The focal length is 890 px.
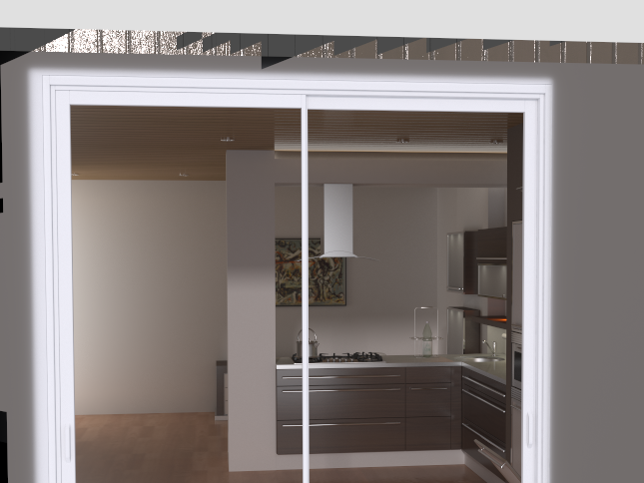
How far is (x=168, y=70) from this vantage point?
3.95 meters

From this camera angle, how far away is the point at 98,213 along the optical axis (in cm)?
1015

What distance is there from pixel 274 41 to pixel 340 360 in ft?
13.0

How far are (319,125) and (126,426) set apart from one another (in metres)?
4.78

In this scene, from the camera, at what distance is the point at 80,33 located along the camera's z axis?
391cm

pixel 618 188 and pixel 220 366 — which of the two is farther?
pixel 220 366

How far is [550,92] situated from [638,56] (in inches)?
18.0

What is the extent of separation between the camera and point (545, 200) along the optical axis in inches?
163

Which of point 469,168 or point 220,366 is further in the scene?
point 220,366

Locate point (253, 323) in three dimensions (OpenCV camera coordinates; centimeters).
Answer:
(-58, 69, 741)

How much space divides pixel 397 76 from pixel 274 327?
374 cm

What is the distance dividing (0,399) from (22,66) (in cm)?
145

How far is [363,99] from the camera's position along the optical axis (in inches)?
162

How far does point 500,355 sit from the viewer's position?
26.3ft

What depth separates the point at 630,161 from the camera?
4.20 meters

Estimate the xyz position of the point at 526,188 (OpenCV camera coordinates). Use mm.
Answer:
(962, -250, 4196)

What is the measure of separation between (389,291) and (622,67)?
21.4 feet

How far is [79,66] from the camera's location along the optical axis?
3901mm

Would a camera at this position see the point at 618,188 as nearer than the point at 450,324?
Yes

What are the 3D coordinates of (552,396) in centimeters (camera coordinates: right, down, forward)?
(108, 73, 414)

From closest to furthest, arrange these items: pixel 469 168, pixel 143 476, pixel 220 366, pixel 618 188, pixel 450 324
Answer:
pixel 618 188, pixel 143 476, pixel 469 168, pixel 450 324, pixel 220 366

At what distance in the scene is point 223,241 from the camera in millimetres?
10311

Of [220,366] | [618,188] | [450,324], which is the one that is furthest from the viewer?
[220,366]
